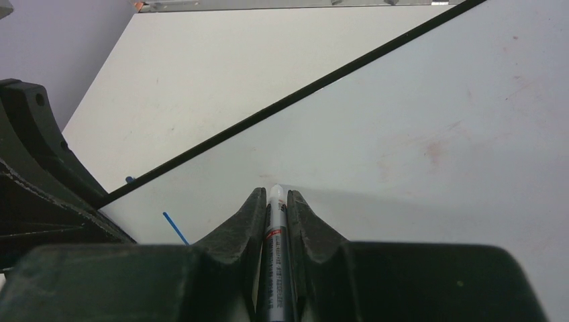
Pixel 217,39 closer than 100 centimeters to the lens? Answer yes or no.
Yes.
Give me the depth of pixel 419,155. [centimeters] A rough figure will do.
It's 18 centimeters away.
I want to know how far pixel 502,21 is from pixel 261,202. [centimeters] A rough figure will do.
Approximately 17 centimeters.
